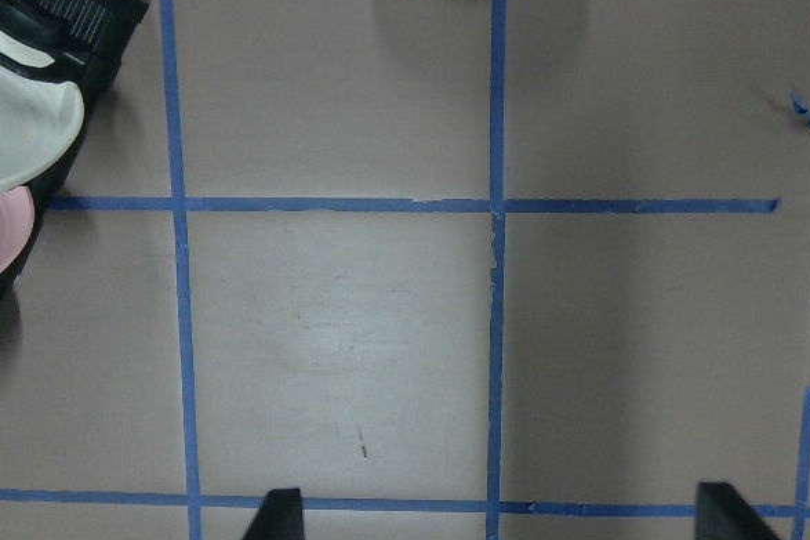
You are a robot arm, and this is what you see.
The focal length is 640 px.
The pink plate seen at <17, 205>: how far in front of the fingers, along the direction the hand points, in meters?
0.297 m ahead.
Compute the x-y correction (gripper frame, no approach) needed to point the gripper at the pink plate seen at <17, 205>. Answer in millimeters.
Move 316 mm left and 69 mm up.
